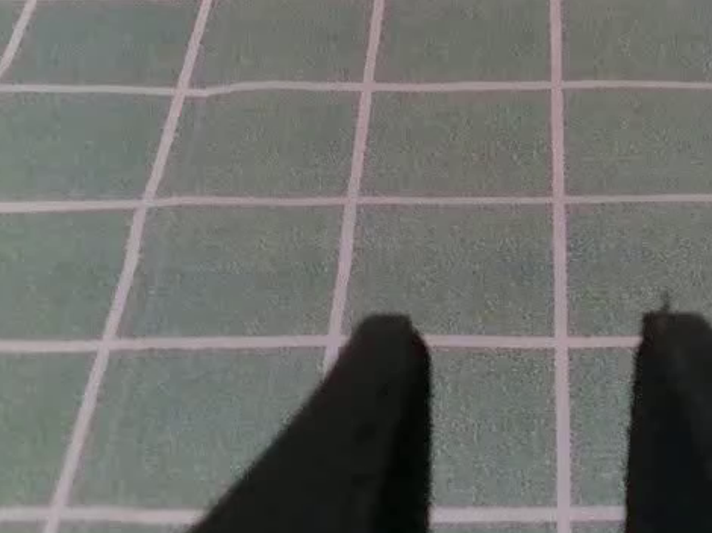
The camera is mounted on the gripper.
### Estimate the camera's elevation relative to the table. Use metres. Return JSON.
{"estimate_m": 0.236}

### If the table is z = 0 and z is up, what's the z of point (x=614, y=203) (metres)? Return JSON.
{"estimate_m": 0.000}

